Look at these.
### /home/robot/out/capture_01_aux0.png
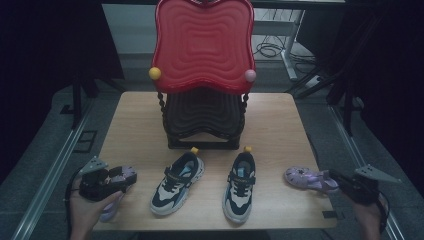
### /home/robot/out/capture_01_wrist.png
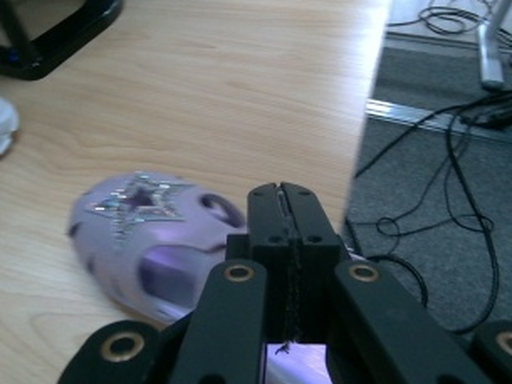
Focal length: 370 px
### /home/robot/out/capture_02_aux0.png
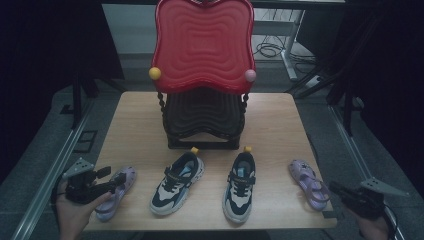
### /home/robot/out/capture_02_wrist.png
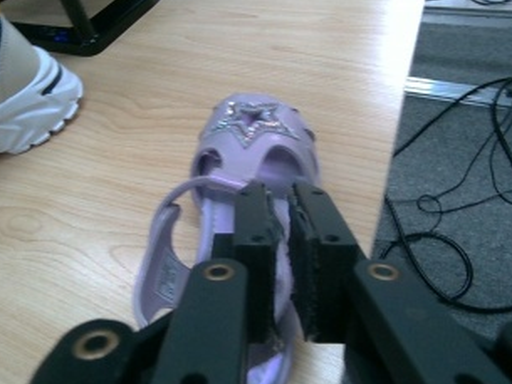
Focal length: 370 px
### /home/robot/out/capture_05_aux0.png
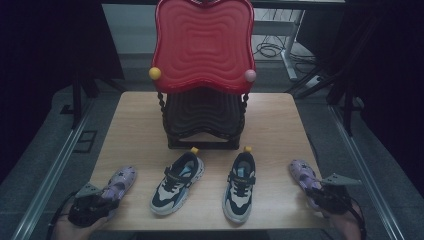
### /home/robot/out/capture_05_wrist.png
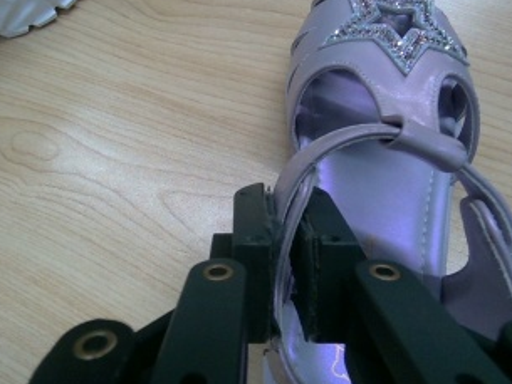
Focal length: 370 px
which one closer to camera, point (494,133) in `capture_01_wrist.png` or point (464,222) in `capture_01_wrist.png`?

point (464,222) in `capture_01_wrist.png`

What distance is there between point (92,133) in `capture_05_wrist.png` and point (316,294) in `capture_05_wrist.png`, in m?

0.132 metres

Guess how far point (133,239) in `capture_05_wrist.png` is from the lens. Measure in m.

0.144 metres

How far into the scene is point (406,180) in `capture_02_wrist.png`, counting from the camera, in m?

1.000 metres

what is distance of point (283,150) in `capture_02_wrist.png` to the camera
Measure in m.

0.182 metres

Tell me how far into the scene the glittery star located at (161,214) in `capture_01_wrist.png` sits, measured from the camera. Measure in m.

0.161 metres

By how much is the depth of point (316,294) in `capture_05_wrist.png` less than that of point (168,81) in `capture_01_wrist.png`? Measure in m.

0.240 metres

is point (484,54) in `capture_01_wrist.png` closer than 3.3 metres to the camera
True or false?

true

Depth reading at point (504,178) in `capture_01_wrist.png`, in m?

1.054 metres

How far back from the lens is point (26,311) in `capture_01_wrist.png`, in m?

0.184 metres

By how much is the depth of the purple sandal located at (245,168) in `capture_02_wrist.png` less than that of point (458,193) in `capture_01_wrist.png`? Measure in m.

0.856 metres

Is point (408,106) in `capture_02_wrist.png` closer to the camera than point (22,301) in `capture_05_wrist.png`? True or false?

false

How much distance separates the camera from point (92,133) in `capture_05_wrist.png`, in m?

0.164 metres

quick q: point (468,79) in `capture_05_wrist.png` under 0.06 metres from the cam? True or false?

false

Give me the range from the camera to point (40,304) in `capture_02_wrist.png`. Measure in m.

0.190 metres

